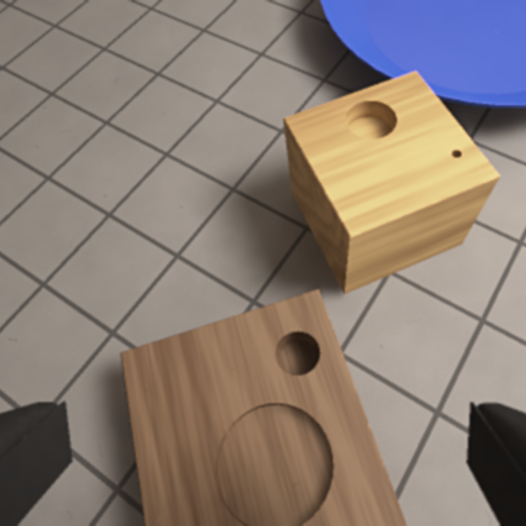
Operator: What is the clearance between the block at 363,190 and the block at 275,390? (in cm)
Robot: 1.3 centimeters
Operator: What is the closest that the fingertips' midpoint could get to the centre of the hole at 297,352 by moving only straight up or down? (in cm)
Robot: 3.5 centimeters
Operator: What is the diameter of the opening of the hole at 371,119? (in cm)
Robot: 2.1 centimeters
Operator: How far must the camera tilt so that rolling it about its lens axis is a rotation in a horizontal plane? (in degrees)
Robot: 27 degrees
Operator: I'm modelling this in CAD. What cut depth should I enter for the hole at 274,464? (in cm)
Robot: 0.4 centimeters
